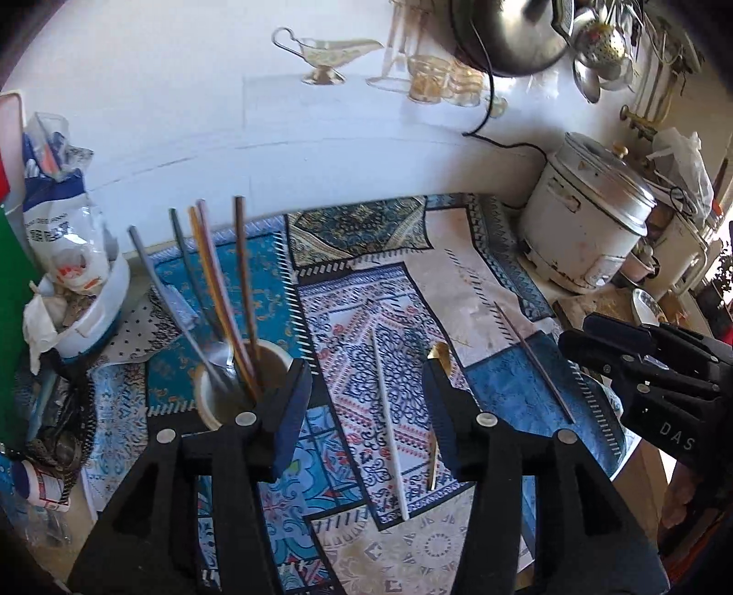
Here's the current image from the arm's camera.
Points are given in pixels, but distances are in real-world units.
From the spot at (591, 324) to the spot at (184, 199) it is 0.47 metres.
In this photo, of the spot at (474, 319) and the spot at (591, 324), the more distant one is the spot at (474, 319).
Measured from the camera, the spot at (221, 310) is 0.20 metres away.
